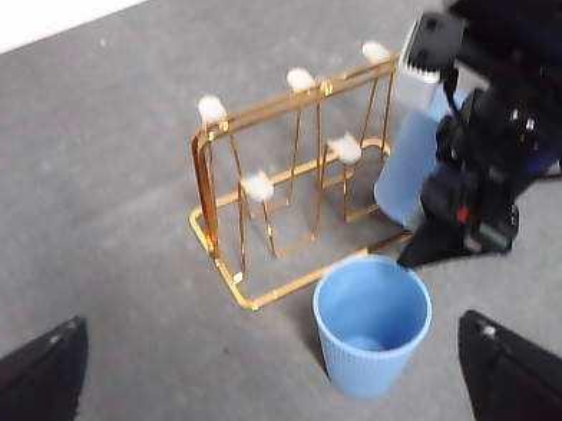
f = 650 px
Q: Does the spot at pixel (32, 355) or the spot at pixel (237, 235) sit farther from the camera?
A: the spot at pixel (237, 235)
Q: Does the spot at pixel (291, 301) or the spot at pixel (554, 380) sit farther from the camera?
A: the spot at pixel (291, 301)
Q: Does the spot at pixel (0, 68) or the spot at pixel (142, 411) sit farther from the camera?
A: the spot at pixel (0, 68)
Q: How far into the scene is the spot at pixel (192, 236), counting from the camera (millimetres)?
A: approximately 639 millimetres
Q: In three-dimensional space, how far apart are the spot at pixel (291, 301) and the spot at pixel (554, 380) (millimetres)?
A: approximately 497 millimetres
